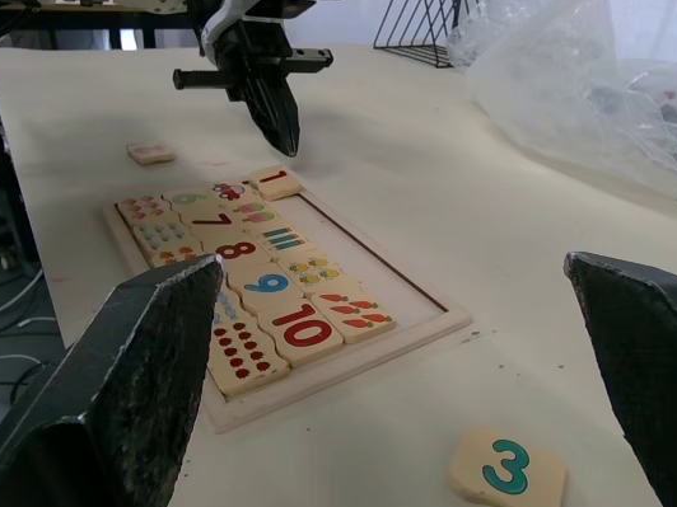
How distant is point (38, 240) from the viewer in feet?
0.920

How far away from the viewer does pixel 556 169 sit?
0.422m

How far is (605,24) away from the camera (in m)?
0.360

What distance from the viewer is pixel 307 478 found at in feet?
0.540

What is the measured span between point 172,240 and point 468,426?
18.1cm

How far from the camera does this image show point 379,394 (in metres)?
0.197

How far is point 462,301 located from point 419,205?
0.109 meters

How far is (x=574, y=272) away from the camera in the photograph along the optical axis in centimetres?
9.4

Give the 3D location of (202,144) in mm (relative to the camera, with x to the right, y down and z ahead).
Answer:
(-115, -93, 421)

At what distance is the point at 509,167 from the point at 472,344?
0.242m

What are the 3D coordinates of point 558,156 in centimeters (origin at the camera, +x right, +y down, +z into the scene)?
(19.3, -8.5, 43.0)

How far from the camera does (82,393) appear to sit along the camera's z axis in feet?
0.189

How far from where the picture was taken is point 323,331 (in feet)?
0.719

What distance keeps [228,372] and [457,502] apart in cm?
9.5

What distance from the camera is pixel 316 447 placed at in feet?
0.573

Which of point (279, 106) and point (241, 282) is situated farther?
point (279, 106)

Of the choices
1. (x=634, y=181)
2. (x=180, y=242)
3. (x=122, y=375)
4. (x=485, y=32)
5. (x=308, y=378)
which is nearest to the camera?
(x=122, y=375)

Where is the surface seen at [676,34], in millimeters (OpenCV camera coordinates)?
(503, -325, 713)

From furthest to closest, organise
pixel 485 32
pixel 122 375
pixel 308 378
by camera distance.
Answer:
pixel 485 32, pixel 308 378, pixel 122 375

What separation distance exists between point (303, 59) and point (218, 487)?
31.6 cm

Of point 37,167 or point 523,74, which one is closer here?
point 37,167

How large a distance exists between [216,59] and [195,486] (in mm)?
323
